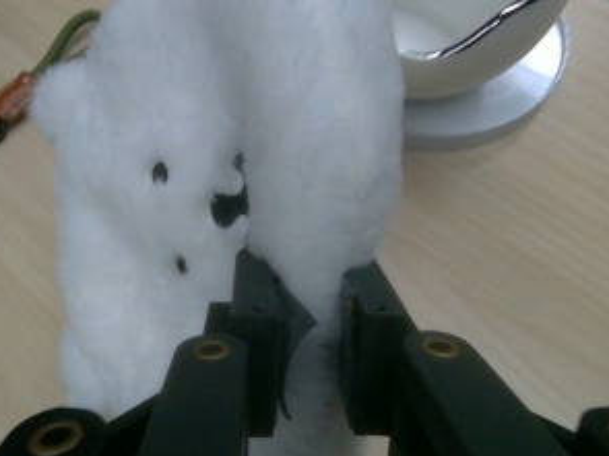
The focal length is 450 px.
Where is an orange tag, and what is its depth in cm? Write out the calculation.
Position in the image: (7, 106)
Edge pixels: (2, 89), (23, 115)
Span in the image = √((23 − 2)² + (115 − 89)²) = 33 px
True span ≈ 2.1 cm
Depth = focal length × true span / span in the image = 450 × 2.1 / 33 = 28.6 cm
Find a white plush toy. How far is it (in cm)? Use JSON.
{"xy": [226, 95], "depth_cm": 9.0}
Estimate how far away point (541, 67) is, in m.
0.254
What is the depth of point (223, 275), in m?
0.102
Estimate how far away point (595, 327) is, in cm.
20.8
